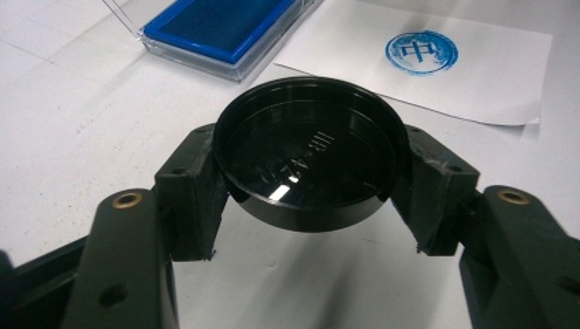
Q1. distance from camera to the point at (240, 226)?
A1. roughly 13.9 cm

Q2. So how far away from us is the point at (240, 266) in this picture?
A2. roughly 12.9 cm

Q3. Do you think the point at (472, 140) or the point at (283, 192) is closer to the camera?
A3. the point at (283, 192)

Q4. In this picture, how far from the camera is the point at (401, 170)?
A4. roughly 7.5 cm

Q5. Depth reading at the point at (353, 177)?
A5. roughly 8.3 cm

